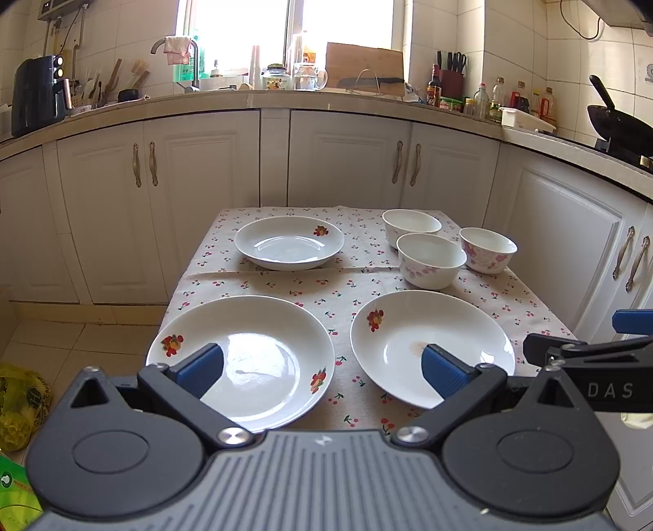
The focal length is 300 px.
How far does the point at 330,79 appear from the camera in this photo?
109.2 centimetres

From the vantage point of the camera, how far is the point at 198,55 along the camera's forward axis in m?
0.92

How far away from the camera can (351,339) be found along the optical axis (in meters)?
0.29

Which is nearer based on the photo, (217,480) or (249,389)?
(217,480)

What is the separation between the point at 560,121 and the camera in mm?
975

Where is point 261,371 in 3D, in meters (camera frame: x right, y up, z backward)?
(-0.060, -0.095, -0.284)

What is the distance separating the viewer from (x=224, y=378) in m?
0.27

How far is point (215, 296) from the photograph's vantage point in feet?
1.30

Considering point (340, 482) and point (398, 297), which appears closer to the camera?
point (340, 482)

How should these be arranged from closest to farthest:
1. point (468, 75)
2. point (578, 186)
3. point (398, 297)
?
point (398, 297)
point (578, 186)
point (468, 75)

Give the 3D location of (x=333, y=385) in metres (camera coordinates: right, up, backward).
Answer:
(0.010, -0.106, -0.279)

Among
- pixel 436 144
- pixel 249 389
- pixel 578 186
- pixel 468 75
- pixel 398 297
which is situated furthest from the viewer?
pixel 468 75

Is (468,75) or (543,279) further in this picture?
(468,75)

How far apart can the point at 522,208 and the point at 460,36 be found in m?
0.97

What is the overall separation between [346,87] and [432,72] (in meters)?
0.44

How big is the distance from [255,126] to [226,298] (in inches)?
25.78

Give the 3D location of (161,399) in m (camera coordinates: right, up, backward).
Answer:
(-0.045, -0.034, -0.071)

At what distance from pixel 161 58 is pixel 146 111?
61.4 cm

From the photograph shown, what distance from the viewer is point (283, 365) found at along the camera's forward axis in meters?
0.29

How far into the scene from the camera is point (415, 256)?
47.3 centimetres

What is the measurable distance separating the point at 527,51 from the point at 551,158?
2.679ft

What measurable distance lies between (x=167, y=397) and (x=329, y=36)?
1.56 m

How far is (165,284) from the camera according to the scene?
101.7 centimetres
